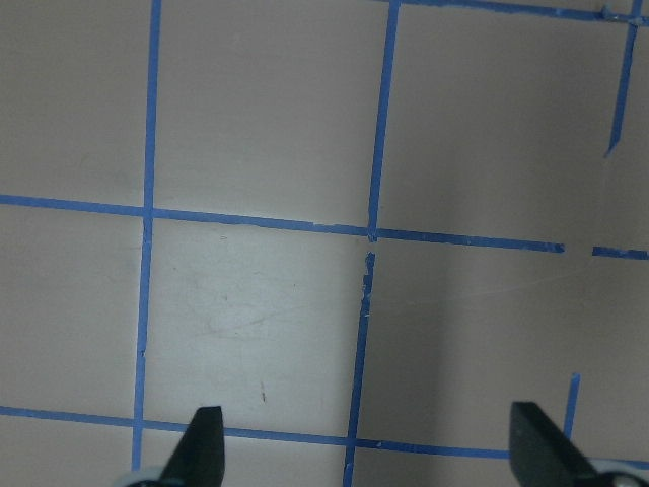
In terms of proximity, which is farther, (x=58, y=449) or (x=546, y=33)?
(x=58, y=449)

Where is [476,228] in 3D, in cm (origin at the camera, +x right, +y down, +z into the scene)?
(15.6, -1.8, 49.4)

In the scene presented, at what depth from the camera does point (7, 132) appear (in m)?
0.484

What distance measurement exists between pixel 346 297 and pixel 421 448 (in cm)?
19.1

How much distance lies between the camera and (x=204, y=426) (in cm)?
13.1

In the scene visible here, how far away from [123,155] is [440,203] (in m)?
0.333

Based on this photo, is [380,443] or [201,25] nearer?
[201,25]

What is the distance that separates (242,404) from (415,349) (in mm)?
199

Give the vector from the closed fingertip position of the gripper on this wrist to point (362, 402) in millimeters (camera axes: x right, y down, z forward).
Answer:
(26, 115, 358)

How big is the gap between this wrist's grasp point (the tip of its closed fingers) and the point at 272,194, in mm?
356

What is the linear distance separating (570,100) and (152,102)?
42.6 centimetres

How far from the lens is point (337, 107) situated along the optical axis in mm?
480

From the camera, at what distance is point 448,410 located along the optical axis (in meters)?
0.519

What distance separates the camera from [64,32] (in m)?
0.472

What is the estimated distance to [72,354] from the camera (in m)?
0.512

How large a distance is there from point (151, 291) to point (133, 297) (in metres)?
0.021

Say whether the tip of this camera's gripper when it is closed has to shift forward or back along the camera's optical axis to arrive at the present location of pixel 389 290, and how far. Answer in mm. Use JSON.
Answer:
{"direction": "forward", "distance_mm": 343}

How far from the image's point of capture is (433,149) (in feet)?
1.591

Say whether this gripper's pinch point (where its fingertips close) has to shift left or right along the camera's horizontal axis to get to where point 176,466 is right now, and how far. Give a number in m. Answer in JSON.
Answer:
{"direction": "left", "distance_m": 0.048}

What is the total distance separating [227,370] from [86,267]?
187 millimetres

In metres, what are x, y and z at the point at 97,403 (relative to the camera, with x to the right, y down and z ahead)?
(-0.253, 0.174, 0.519)

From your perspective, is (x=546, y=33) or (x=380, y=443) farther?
(x=380, y=443)

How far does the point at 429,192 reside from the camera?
0.490m

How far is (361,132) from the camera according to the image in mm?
483

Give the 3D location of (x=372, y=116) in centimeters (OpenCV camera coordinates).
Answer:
(4.7, -13.2, 48.1)
